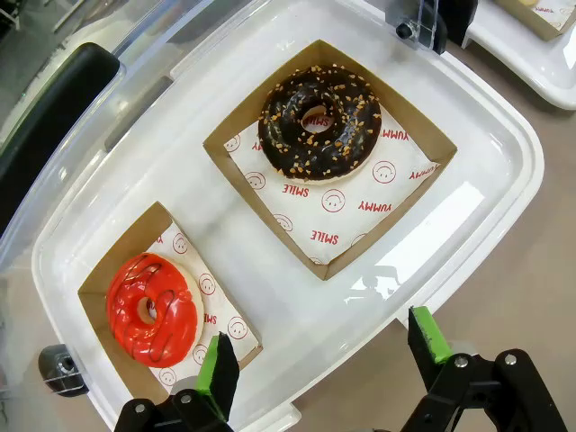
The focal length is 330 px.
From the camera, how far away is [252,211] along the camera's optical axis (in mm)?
258

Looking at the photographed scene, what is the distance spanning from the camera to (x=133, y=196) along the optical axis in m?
0.290

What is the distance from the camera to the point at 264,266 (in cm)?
24.9

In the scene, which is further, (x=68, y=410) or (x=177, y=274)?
(x=68, y=410)

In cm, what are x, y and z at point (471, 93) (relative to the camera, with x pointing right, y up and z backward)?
(14.4, 9.9, -21.4)

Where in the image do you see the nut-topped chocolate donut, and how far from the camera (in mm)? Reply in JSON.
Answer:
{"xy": [319, 134], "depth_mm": 226}

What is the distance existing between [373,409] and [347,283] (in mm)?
106

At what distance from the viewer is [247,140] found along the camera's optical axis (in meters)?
0.267

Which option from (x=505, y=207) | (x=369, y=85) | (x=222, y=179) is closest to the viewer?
(x=505, y=207)

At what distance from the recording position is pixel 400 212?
0.228 metres

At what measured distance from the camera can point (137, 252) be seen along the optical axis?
26.8 centimetres

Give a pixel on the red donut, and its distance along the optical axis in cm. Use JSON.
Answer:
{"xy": [148, 309], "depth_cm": 25.0}

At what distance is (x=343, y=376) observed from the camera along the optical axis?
0.755 feet

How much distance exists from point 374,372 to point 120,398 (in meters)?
0.239

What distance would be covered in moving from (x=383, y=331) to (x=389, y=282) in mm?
39

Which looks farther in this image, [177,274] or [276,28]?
[276,28]

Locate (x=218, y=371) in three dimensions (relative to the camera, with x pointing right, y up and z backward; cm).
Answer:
(-2.5, -5.4, -10.7)

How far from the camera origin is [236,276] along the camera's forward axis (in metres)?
0.253

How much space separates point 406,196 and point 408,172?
0.062 ft
